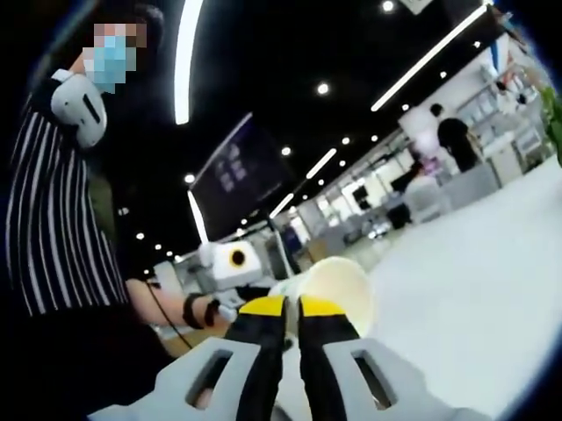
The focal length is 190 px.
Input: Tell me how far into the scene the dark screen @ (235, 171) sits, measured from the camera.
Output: 72.9 centimetres
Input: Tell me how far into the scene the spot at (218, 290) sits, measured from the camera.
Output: 22.9 centimetres
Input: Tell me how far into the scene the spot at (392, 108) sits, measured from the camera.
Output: 367.0 centimetres
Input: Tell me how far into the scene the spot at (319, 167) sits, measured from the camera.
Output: 490.3 centimetres
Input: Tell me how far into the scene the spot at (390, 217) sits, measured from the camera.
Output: 408.7 centimetres
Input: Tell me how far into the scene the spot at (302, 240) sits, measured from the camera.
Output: 606.3 centimetres
